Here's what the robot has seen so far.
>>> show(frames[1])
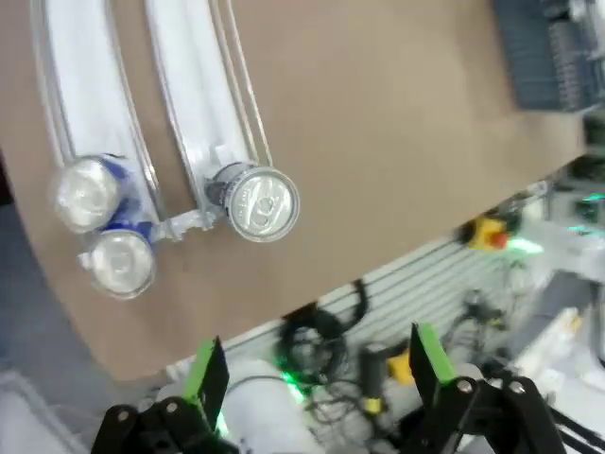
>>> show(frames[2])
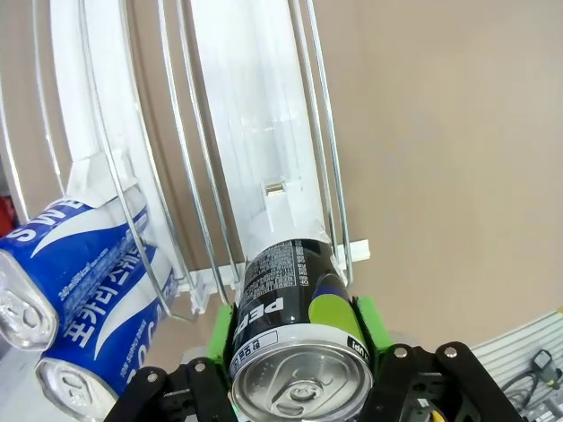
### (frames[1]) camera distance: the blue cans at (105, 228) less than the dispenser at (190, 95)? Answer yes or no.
Yes

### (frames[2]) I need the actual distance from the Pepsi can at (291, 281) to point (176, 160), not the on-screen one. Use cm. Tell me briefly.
Straight-line distance, the Pepsi can at (291, 281) to point (176, 160): 13.8 cm.

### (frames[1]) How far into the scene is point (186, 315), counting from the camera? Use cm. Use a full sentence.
The camera's distance to point (186, 315) comes out to 39.1 cm.

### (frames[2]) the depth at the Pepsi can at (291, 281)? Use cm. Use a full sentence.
Along the camera's viewing axis, the Pepsi can at (291, 281) is 13.4 cm out.

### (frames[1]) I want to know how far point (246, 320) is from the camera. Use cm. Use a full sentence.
Along the camera's viewing axis, point (246, 320) is 42.5 cm out.

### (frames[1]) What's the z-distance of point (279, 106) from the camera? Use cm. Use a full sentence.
The distance between the lens and point (279, 106) is 37.6 cm.

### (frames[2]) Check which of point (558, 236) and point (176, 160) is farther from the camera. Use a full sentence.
When point (558, 236) and point (176, 160) are compared by camera distance, the farther is point (558, 236).

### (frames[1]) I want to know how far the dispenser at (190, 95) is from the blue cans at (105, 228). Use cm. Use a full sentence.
The 3D distance between the dispenser at (190, 95) and the blue cans at (105, 228) comes to 18.6 cm.

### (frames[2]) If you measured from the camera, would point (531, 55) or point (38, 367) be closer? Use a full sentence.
Point (531, 55) and point (38, 367) differ in depth, and the closer of them is point (38, 367).

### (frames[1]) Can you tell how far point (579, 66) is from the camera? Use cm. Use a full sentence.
Point (579, 66) sits 56.3 cm from the camera.

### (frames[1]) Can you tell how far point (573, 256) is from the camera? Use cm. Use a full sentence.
The camera sees point (573, 256) at a depth of 65.8 cm.

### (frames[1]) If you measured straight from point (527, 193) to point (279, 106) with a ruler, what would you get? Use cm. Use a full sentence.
Point (527, 193) and point (279, 106) sit about 77.4 cm from each other.

